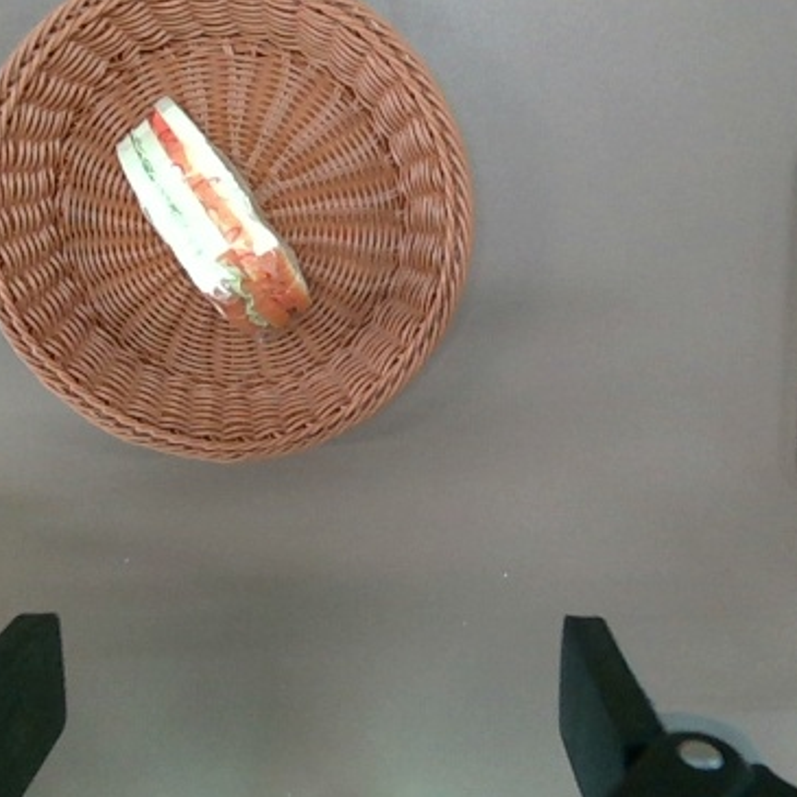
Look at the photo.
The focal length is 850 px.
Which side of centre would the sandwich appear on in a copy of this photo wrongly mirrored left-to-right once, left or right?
right
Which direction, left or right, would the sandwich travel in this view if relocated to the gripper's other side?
right
